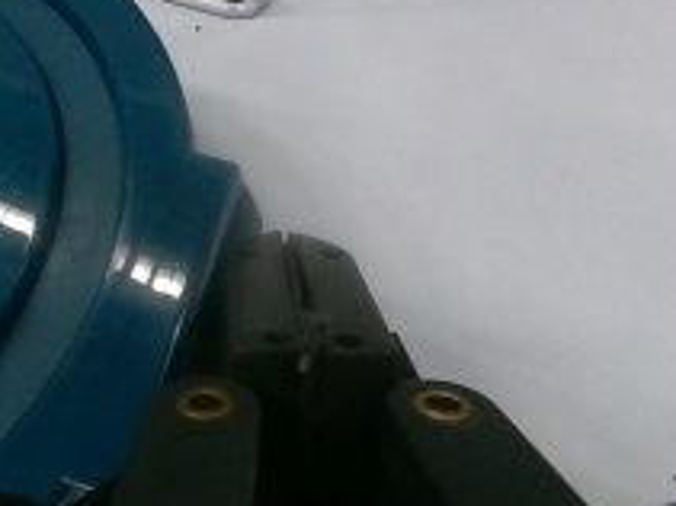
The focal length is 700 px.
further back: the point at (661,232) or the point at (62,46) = the point at (661,232)
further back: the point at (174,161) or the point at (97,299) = the point at (174,161)
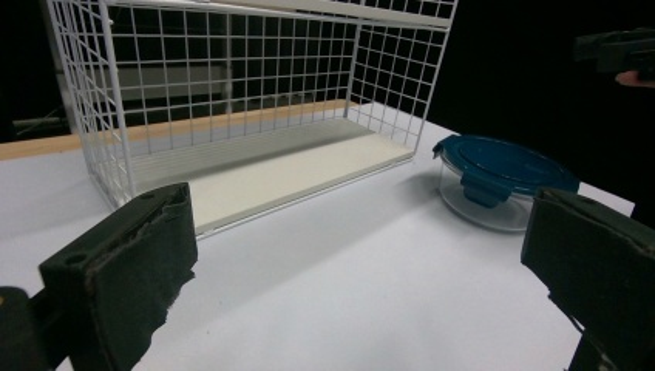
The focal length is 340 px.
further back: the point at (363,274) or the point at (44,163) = the point at (44,163)
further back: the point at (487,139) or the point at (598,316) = the point at (487,139)
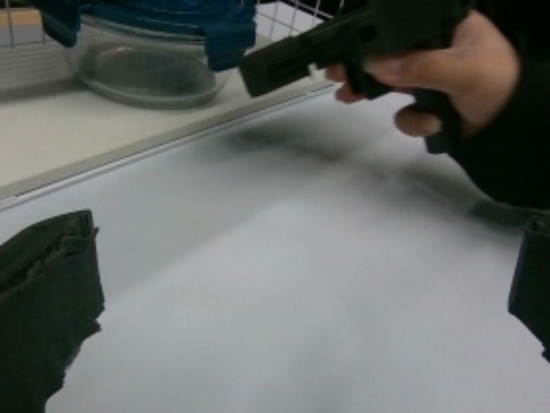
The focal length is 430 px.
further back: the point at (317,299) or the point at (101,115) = the point at (101,115)
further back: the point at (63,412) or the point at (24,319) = the point at (63,412)
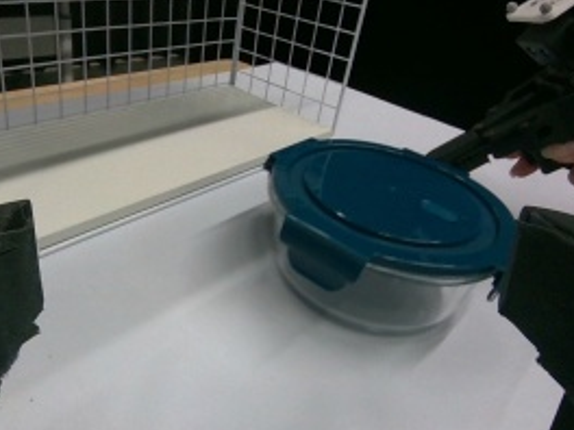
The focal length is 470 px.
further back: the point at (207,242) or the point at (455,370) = the point at (207,242)
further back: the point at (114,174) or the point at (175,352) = the point at (114,174)
